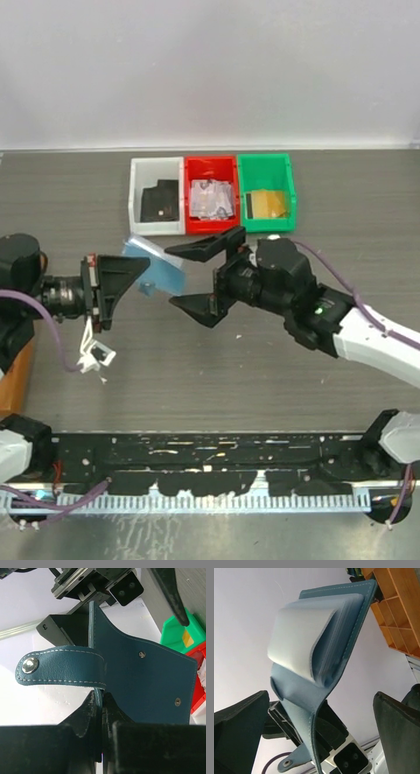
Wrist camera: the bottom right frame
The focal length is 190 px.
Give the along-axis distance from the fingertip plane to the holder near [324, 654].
roughly 0.011 m

